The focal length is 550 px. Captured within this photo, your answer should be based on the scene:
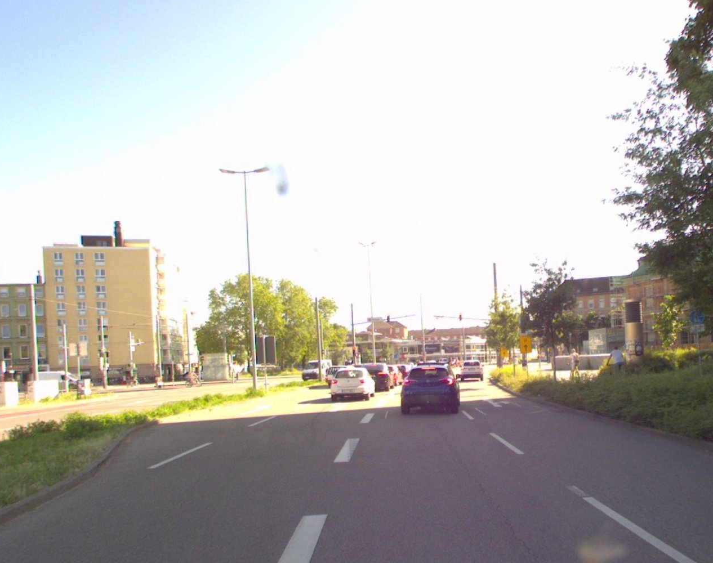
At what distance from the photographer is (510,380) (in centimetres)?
2758

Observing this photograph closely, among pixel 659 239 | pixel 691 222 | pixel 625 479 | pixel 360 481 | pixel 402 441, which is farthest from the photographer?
pixel 402 441

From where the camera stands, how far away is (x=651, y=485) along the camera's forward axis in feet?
18.8

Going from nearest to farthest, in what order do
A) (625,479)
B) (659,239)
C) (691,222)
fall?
1. (625,479)
2. (691,222)
3. (659,239)

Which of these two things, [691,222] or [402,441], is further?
[402,441]

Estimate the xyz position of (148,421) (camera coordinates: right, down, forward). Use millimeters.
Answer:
(-5614, 3930, 16222)

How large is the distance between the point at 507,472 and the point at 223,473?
411cm

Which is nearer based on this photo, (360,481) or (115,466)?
(360,481)

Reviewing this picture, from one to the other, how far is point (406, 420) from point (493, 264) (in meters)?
39.8

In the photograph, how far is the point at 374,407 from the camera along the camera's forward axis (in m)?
19.6

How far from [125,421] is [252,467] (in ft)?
29.6

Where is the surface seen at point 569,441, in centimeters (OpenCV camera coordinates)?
(396, 290, 934)

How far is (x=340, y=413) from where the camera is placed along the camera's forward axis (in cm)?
1763

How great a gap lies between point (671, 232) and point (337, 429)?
8.63 meters

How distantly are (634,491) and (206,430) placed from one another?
36.2ft

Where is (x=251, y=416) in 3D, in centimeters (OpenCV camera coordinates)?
(-321, 430, 1807)

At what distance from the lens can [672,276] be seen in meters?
8.89

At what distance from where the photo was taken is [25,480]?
7.80 metres

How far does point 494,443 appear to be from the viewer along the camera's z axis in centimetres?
961

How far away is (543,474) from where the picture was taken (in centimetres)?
672

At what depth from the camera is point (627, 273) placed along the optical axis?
64.5 m

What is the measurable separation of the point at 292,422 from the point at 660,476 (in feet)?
35.7
